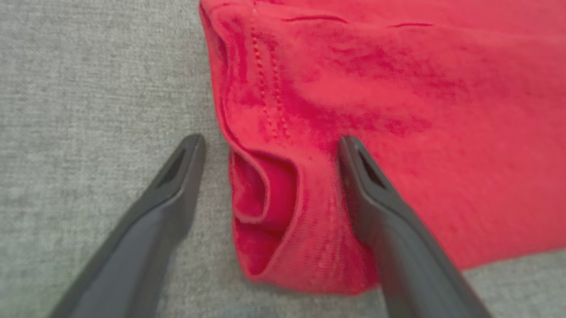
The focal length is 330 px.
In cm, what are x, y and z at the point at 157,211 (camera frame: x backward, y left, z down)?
(-7.2, 2.8, 1.2)

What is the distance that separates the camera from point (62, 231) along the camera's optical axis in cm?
7.4

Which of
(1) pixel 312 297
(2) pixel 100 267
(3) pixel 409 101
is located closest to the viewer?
(2) pixel 100 267

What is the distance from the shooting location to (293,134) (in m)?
0.096

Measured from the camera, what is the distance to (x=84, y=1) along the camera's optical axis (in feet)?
0.330

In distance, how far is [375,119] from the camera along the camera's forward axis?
10.4cm

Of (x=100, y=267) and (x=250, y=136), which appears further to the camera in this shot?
(x=250, y=136)

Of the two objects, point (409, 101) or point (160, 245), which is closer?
point (160, 245)

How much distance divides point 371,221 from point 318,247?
0.047ft

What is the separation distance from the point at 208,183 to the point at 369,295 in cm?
5.0

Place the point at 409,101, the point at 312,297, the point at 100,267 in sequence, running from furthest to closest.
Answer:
1. the point at 409,101
2. the point at 312,297
3. the point at 100,267

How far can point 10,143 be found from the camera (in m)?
0.078

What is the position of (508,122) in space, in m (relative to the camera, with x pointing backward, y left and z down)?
(-0.118, -0.080, -0.013)

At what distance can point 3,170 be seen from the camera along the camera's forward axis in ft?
0.249

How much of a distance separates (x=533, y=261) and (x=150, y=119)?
12.0 centimetres

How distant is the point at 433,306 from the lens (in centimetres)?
6.4

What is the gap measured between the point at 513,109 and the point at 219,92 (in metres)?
0.106

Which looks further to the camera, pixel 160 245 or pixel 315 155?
pixel 315 155

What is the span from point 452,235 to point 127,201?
3.49 inches

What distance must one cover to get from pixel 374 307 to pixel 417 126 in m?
0.057

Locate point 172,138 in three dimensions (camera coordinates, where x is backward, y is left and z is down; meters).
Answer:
(-0.089, 0.030, -0.006)

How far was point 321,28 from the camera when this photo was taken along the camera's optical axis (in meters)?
0.105

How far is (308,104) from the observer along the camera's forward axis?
99mm
